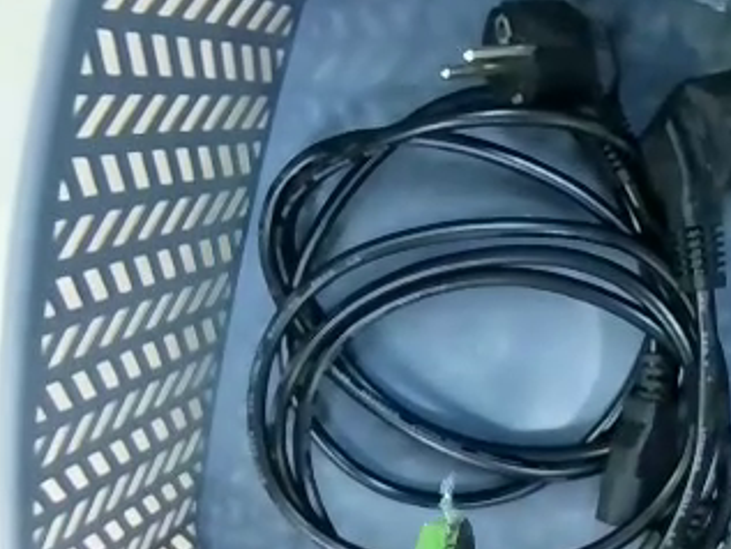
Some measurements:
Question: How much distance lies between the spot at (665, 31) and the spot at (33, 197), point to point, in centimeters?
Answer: 20.4 centimeters.

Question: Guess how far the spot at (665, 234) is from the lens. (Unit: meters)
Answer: 0.255 meters.

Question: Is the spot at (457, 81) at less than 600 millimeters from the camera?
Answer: Yes.

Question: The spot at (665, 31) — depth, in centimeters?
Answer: 25.9 centimeters.

